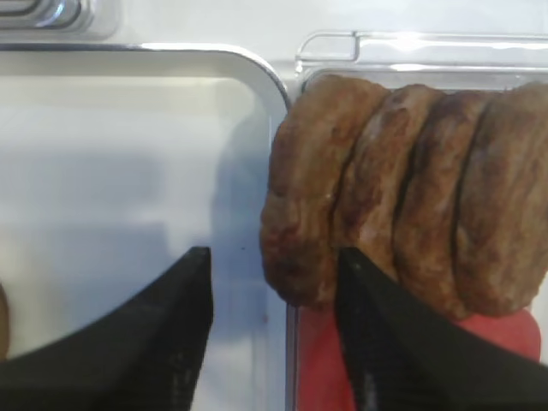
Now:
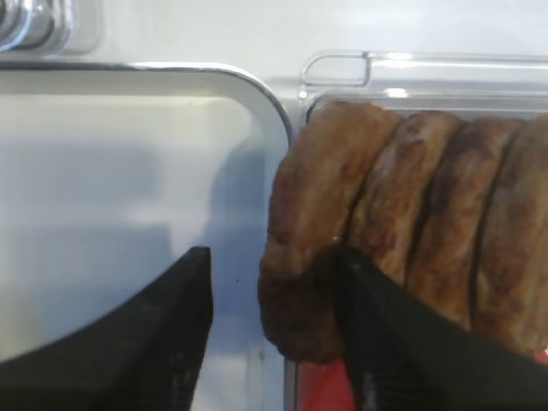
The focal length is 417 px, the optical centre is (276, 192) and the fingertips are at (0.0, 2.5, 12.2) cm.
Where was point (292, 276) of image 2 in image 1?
[289, 224]
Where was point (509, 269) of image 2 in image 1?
[484, 222]
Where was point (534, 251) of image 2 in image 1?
[507, 204]
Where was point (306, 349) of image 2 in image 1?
[303, 291]
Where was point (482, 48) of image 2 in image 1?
[464, 28]
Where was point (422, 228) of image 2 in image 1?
[406, 187]
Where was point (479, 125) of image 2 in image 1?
[459, 95]
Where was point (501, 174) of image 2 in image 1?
[477, 137]
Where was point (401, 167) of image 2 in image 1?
[386, 132]
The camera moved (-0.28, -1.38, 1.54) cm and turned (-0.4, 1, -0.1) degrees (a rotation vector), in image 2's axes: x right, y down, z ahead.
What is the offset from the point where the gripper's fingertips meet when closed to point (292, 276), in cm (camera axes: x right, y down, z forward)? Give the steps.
Match in image 1: (289, 224)
Lens distortion: small
With the camera's turn undone = (289, 224) rotated by (0.4, -1, 0.1) degrees = (282, 221)
Disparity in y = 221 - 276 = -55 px
Pixels from centre = 221 - 192 = 29 px
Depth = (focal length · move down - pixels from centre · move ahead) / disparity = (417 · (-1.38) - 29 · 1.54) / (-55) = (-575.46 - 44.66) / (-55) = -620.12 / (-55) = 11.3 cm
Right of the camera = (x - centre x) · depth / focal length = (292 - 276) · 11.3 / 417 = 0.4 cm
Down from the camera = (y - centre y) · depth / focal length = (276 - 192) · 11.3 / 417 = 2.3 cm
Offset = (right, down, depth) - fingertips = (0.4, 2.3, 11.3) - (0.0, 2.5, 12.2) = (0.4, -0.2, -0.9) cm
If I closed now, would that point be between the fingertips? yes
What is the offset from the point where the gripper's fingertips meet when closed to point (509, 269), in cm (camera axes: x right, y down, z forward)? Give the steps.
Match in image 1: (484, 222)
Lens distortion: small
With the camera's turn undone = (484, 222) rotated by (0.4, -1, 0.1) degrees = (475, 219)
Disparity in y = 219 - 269 = -50 px
Pixels from centre = 219 - 192 = 27 px
Depth = (focal length · move down - pixels from centre · move ahead) / disparity = (417 · (-1.38) - 27 · 1.54) / (-50) = (-575.46 - 41.58) / (-50) = -617.04 / (-50) = 12.3 cm
Right of the camera = (x - centre x) · depth / focal length = (509 - 276) · 12.3 / 417 = 6.9 cm
Down from the camera = (y - centre y) · depth / focal length = (269 - 192) · 12.3 / 417 = 2.3 cm
Offset = (right, down, depth) - fingertips = (6.9, 2.3, 12.3) - (0.0, 2.5, 12.2) = (6.9, -0.2, 0.1) cm
If I closed now, would that point be between the fingertips? no
